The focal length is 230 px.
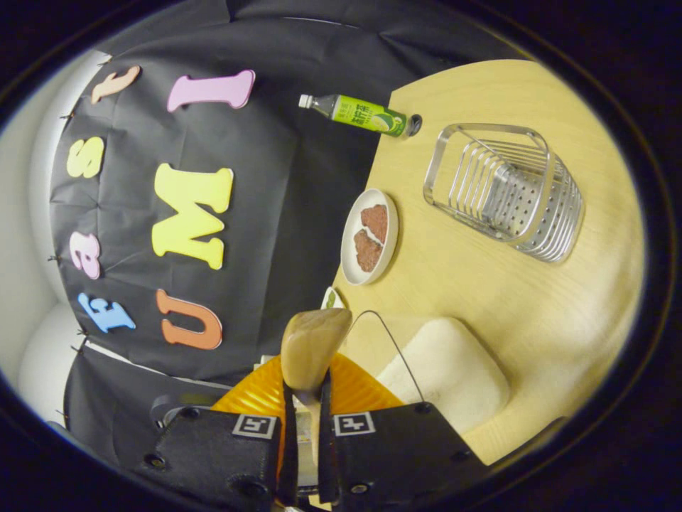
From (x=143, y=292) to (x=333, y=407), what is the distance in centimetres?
98.5

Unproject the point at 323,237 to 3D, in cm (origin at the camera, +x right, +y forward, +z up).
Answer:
(-5.3, 69.7, 6.6)

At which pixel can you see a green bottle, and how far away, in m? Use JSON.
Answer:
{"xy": [361, 114], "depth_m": 0.318}

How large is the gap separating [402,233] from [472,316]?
0.20 metres

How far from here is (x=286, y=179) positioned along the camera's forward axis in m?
0.60

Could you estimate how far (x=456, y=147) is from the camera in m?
0.25

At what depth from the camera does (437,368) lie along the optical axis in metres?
0.19

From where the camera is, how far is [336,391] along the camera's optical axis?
8.8cm

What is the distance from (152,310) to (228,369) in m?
0.47

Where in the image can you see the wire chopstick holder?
(504, 192)

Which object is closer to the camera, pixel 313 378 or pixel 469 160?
pixel 313 378

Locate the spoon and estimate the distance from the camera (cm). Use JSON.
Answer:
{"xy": [312, 345], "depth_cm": 9.2}

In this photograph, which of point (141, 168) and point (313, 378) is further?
point (141, 168)

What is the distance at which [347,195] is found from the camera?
65.4cm

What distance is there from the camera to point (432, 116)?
0.961ft

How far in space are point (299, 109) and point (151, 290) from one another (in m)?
0.91

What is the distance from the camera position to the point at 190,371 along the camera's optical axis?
76.4cm

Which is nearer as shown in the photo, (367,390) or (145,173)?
(367,390)

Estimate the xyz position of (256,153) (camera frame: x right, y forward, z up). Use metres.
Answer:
(-0.229, 0.551, 0.337)

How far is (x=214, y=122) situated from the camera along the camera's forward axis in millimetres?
475
